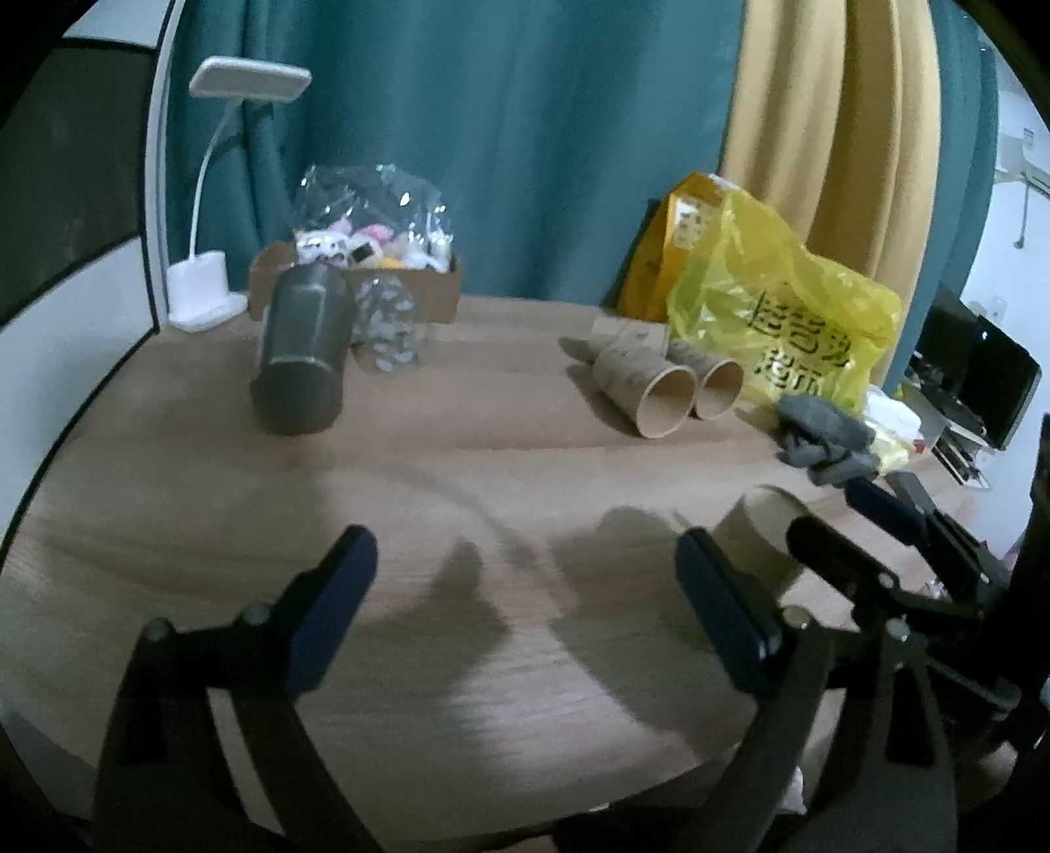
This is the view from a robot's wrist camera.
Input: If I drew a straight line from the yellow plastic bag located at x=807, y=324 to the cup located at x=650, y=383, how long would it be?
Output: 311 mm
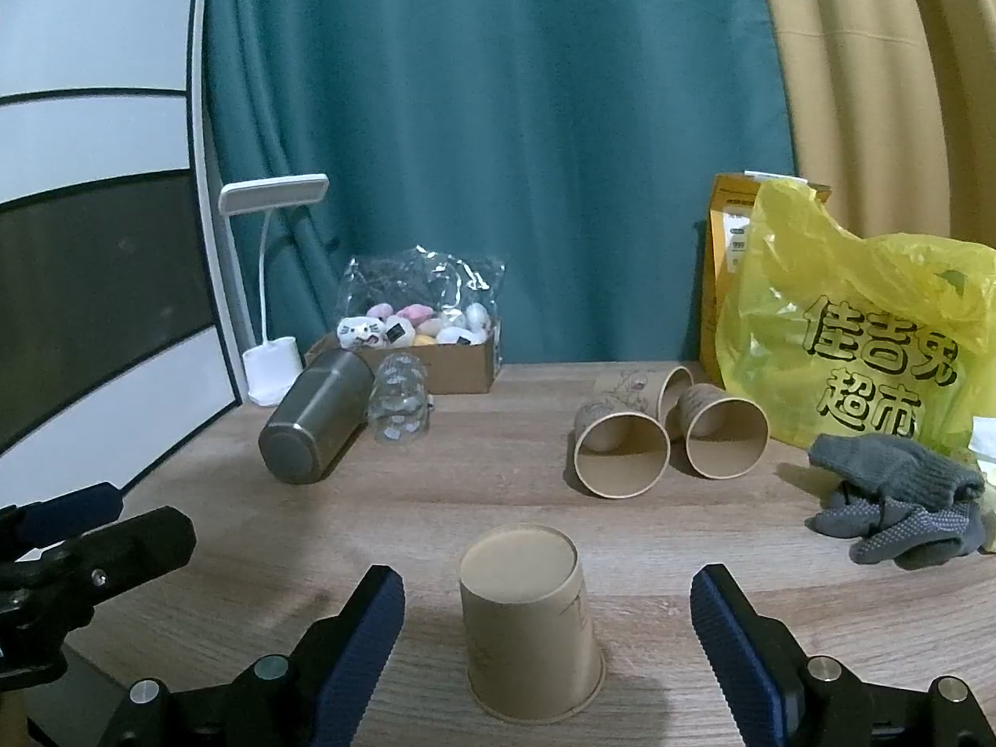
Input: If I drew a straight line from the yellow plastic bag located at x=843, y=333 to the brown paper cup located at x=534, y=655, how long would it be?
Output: 408 mm
